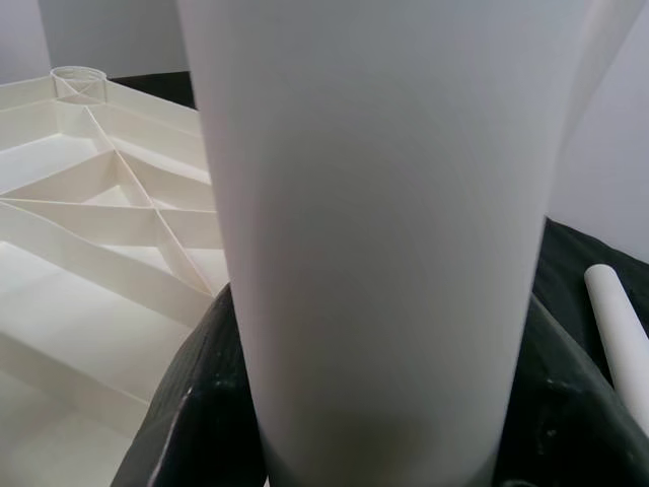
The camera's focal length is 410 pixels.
the spot at pixel 427,179 camera range (mm) = 49
the spot at pixel 300,22 distance from viewpoint (mm) = 41
camera range to the spot at pixel 205,329 (mm) = 65
distance from camera to the spot at pixel 530,352 (mm) = 58
range to the spot at pixel 412,100 (mm) = 46
the spot at pixel 288,147 observed depth (mm) = 50
est. distance the spot at pixel 412,100 to the spot at pixel 427,179 (mm) = 9
measured distance the spot at pixel 293,112 to the spot at pixel 300,22 (mm) = 10
